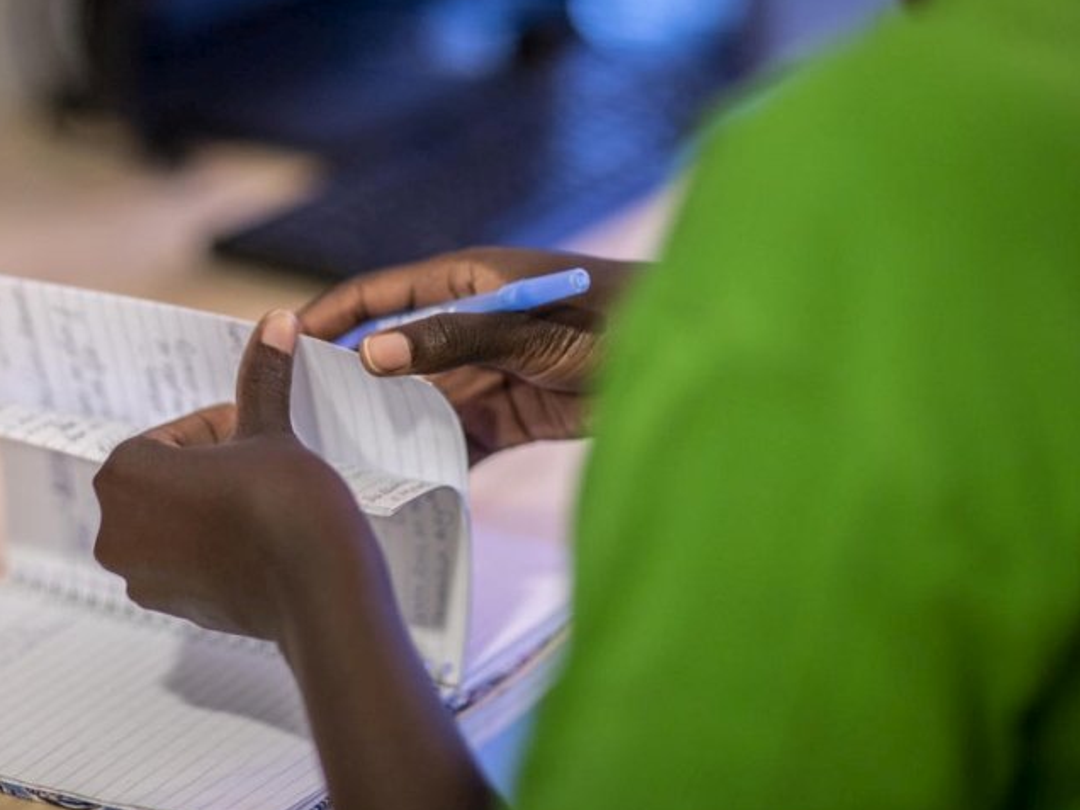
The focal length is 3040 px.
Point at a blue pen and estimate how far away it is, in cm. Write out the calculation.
Position in the image: (486, 301)
Edge pixels: (333, 342), (588, 277)
Size in the image = √((588 − 333)² + (342 − 277)²) = 263 px
True size ≈ 8.2 cm
Distance from the camera = focal length × true size ÷ size in the image = 3040 × 8.2 ÷ 263 = 94.8 cm
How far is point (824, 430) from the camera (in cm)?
69.4
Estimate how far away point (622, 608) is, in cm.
71.6
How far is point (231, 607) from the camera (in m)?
0.864
